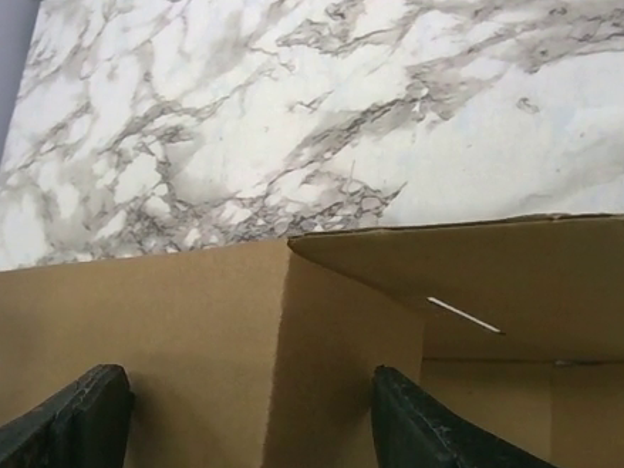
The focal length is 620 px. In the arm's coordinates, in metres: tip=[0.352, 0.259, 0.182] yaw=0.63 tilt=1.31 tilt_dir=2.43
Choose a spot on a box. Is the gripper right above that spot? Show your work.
Box: pixel (545, 316)
Going straight down, the gripper lands at: (249, 380)
Error right in the picture ≈ 0.051 m
Error up in the picture ≈ 0.022 m
Picture right, in the arm's axes = (cos(yaw), sin(yaw)) = (cos(0.63), sin(0.63)) = (0.808, 0.589)
Picture up, in the arm's axes = (-sin(yaw), cos(yaw)) = (-0.589, 0.808)
Move = error right × picture right + error up × picture up = 0.051 × (0.808, 0.589) + 0.022 × (-0.589, 0.808) = (0.028, 0.048) m
Goal = tip + move = (0.352, 0.259) + (0.028, 0.048) = (0.380, 0.307) m
Length of the move = √(0.028² + 0.048²) = 0.056 m
Lined up (within 0.02 m)? 0.056 ≥ 0.02, so no
